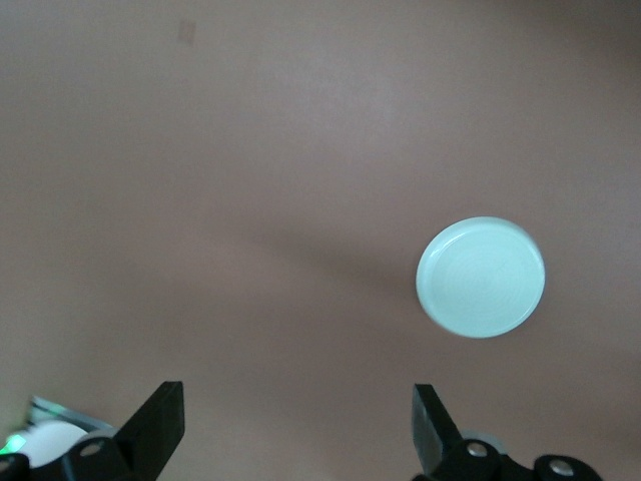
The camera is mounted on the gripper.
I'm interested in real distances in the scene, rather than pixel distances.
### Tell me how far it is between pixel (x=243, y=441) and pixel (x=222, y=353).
16.5 cm

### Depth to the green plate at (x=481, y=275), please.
54.7 cm

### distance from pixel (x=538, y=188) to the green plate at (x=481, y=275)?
14.1 cm

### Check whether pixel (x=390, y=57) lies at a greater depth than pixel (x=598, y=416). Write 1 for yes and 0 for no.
0

